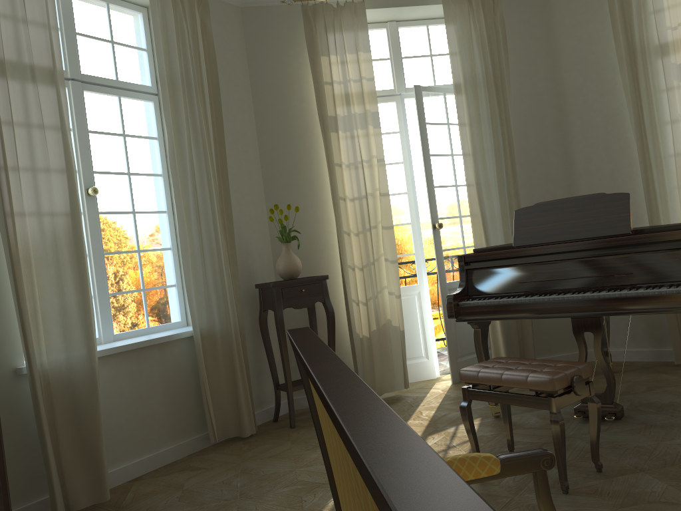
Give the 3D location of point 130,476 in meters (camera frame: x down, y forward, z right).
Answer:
(1.41, 3.78, -1.34)

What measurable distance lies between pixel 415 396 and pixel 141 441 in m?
2.24

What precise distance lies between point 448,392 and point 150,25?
3842 mm

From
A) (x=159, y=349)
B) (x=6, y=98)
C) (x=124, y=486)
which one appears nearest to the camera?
(x=6, y=98)

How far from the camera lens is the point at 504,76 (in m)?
5.18

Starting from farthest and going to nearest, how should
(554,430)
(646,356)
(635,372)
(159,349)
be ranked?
(646,356) > (635,372) > (159,349) > (554,430)

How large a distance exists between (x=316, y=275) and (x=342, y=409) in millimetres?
4539

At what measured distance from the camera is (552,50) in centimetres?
548

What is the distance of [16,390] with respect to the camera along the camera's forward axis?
3.30 m

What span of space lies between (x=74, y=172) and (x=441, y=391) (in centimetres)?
333

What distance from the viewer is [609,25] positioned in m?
5.18

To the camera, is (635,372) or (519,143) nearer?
(635,372)

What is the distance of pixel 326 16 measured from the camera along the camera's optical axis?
4999 mm

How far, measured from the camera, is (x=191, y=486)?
3.52 m

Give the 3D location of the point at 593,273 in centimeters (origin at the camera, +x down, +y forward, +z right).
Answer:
(11, 355, 152)

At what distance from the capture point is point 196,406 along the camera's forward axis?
14.0 feet

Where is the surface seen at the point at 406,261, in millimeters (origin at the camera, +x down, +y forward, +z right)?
(60, 5559, 624)

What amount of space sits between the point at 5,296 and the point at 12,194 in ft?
1.88

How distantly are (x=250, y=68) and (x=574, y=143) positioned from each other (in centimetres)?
300

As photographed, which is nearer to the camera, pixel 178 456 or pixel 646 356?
pixel 178 456

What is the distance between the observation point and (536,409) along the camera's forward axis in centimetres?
418

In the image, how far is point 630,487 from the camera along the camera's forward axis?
9.07ft

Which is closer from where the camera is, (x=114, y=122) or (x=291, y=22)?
(x=114, y=122)
